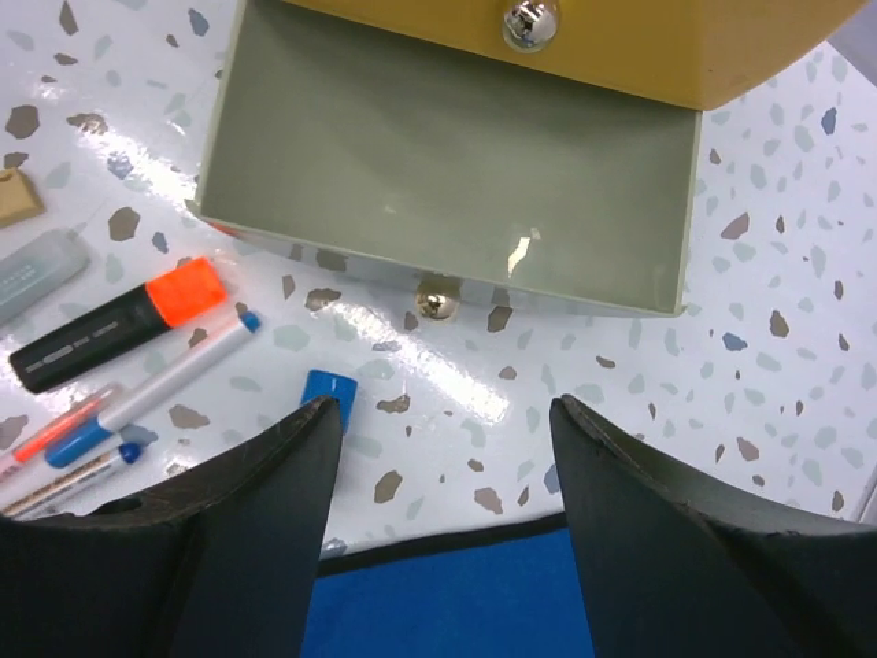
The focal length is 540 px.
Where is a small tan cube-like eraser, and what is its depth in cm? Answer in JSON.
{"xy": [19, 202], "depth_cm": 26.5}
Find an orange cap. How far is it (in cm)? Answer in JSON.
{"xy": [187, 291], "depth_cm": 27.7}
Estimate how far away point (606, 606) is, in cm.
9.7
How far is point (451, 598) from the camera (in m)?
0.309
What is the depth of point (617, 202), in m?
0.285
